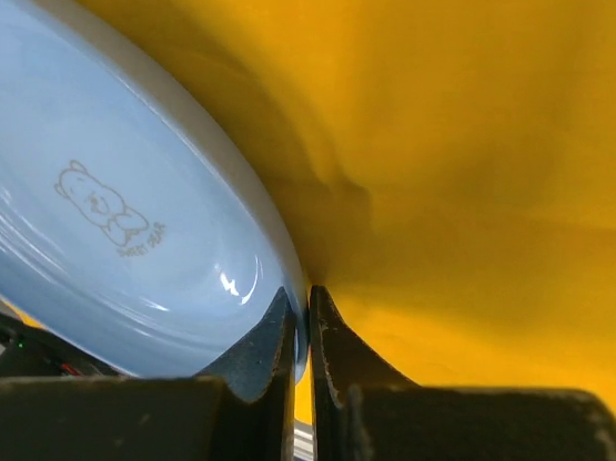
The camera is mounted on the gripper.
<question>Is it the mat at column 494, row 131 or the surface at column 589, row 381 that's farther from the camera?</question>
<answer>the surface at column 589, row 381</answer>
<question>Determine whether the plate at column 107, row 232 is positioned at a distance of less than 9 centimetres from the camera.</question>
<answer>no</answer>
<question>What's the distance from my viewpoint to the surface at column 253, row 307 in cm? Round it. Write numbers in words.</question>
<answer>seventeen centimetres</answer>
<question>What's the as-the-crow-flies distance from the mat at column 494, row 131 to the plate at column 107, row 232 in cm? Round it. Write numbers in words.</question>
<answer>sixteen centimetres</answer>
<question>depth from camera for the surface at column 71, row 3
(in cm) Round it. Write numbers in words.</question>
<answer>ten centimetres</answer>
